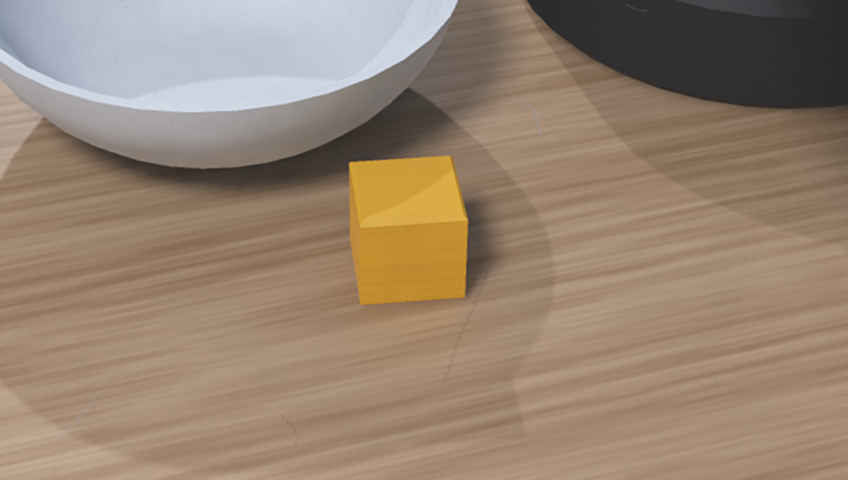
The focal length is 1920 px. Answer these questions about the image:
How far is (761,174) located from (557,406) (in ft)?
0.338

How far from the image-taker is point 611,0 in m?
0.509

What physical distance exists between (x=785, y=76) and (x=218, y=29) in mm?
155

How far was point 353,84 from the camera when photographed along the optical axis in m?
0.449

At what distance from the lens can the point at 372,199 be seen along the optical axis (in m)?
0.440

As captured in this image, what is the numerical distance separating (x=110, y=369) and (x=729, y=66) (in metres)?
0.183

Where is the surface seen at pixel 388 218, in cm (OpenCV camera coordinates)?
(-0.8, -0.5, 43.5)

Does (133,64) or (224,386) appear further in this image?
(133,64)

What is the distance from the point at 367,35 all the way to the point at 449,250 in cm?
10.1

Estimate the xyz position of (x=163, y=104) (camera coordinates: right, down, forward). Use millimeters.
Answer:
(-60, -31, 442)

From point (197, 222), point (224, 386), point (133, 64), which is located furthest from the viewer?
point (133, 64)

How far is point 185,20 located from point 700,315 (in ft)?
0.577

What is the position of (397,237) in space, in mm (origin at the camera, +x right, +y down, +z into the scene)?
(-6, -1, 436)

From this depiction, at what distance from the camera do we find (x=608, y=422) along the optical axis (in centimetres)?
42.0

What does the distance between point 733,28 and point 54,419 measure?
201 mm

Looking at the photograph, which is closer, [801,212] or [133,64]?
[801,212]

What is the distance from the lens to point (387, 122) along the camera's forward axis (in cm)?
50.6

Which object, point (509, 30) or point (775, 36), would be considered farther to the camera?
point (509, 30)

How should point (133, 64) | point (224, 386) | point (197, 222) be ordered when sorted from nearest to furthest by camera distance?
1. point (224, 386)
2. point (197, 222)
3. point (133, 64)

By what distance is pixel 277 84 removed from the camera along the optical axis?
20.15 inches

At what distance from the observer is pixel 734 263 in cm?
46.3

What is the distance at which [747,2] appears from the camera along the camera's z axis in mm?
493

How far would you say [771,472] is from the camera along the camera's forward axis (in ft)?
1.342
